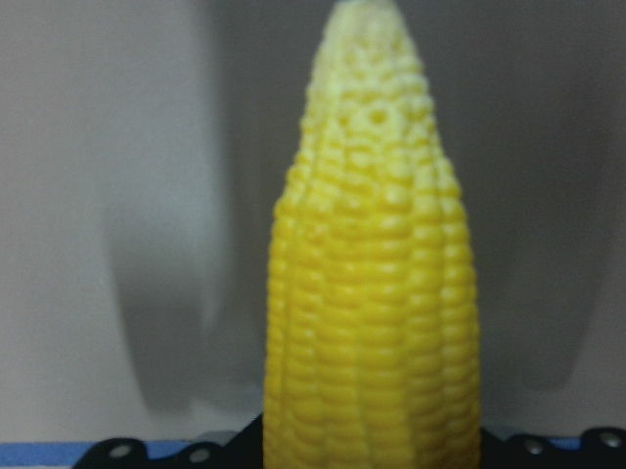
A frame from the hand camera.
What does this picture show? It shows a close view of an upright yellow ear of corn against a plain greyish background, with black parts at the bottom edge.
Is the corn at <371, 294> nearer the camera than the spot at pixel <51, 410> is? Yes
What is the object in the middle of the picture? It is an ear of yellow corn.
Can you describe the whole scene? A yellow ear of corn stands upright in front of a plain grey-white surface, with its paler tip at the top. Soft shadows fall on the surface behind it. Black parts with round metal-looking dots and a strip of blue can be seen along the bottom edge.
